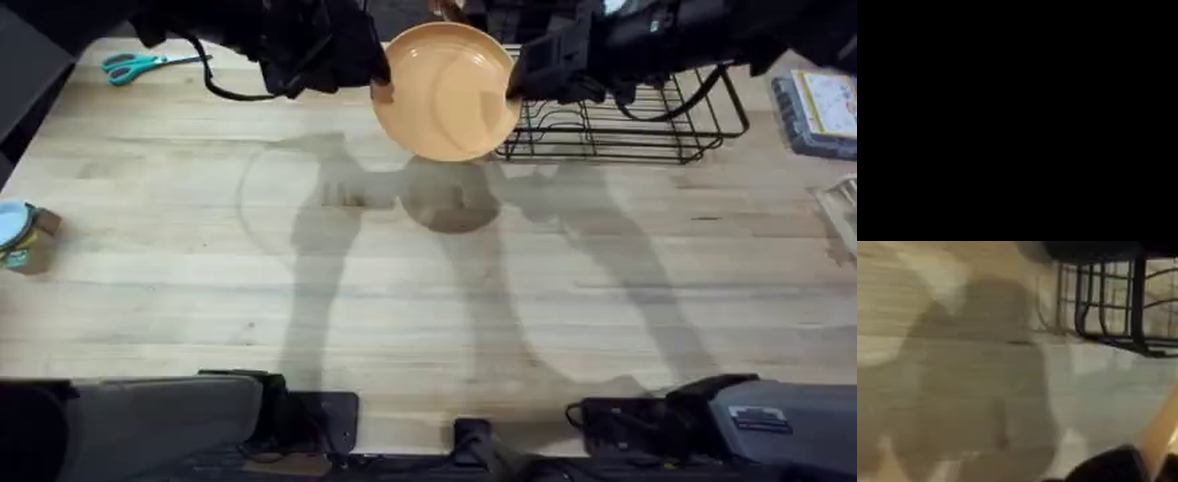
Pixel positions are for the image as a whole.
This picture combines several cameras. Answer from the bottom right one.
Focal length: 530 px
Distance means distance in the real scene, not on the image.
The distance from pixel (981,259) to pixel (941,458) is 15.6 cm.
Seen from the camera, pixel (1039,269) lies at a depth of 45.7 cm.
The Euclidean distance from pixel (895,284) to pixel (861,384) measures 7.2 cm.
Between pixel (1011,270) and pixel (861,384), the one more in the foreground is pixel (861,384).
